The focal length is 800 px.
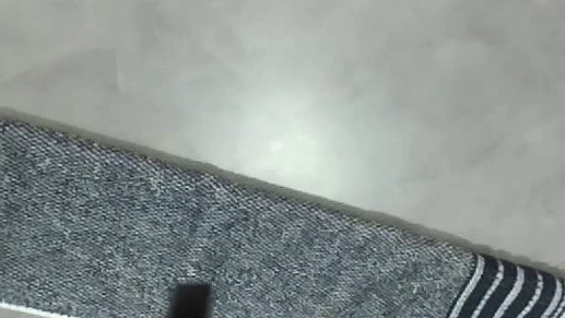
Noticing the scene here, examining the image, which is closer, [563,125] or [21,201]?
[21,201]

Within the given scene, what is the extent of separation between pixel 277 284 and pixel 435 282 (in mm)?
131

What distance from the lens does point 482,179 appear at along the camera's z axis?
63.6 cm

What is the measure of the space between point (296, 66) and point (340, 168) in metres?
0.090

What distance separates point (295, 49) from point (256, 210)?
123 mm

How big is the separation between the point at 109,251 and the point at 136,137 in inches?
3.59

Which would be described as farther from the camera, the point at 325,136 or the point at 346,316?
the point at 346,316

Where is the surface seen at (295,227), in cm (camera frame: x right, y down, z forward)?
(1.0, 5.3, 61.3)

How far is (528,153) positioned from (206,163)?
0.829 feet

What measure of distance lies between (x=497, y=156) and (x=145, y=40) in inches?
11.16

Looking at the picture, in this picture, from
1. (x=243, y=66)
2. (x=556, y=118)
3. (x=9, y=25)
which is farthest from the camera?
(x=556, y=118)

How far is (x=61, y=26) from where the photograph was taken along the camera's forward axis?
54.0 cm

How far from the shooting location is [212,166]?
1.963 feet

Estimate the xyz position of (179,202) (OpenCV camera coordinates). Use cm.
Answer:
(-7.6, 3.3, 59.1)

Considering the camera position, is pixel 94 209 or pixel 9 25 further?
pixel 94 209

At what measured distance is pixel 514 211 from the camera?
654mm

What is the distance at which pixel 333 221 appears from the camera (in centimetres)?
61.5

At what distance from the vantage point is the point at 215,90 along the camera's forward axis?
0.574 meters

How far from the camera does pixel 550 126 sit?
0.625m

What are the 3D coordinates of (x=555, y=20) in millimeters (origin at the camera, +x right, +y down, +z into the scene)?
(197, -99, 587)

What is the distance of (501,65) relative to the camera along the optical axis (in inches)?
23.49

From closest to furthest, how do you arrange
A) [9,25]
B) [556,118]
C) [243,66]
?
[9,25] → [243,66] → [556,118]

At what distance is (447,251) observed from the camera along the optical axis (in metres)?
0.640
